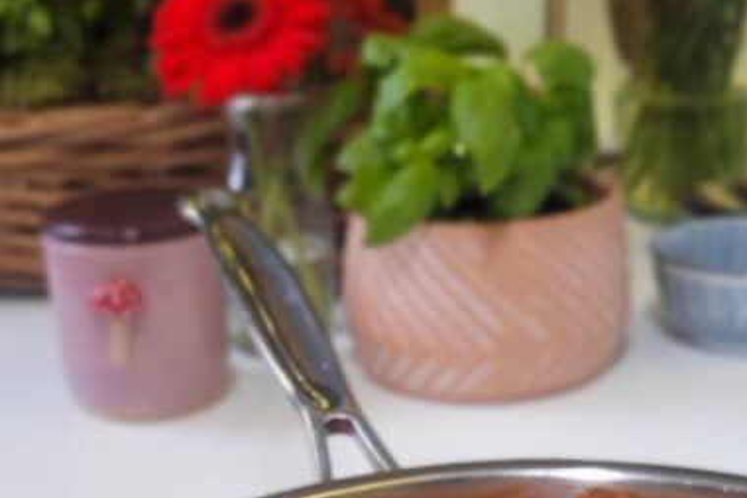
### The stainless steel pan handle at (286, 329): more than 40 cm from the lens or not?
Yep

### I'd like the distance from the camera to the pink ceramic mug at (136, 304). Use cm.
102.6 cm

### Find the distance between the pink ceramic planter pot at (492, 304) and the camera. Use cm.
105.0 cm

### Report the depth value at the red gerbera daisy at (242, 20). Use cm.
103.7 cm

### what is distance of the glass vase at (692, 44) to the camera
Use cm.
124.0 cm

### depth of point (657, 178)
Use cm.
128.5 cm

